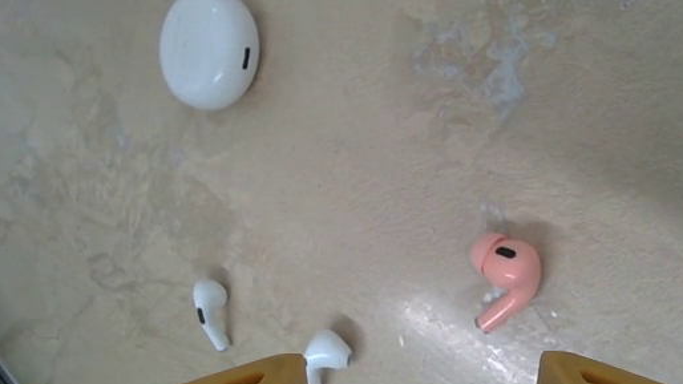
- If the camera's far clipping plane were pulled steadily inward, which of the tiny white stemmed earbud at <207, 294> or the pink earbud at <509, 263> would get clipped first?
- The tiny white stemmed earbud.
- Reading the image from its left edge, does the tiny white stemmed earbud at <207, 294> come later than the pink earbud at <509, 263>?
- No.
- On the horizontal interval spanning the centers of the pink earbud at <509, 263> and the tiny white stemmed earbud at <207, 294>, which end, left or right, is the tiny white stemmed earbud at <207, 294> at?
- Left.
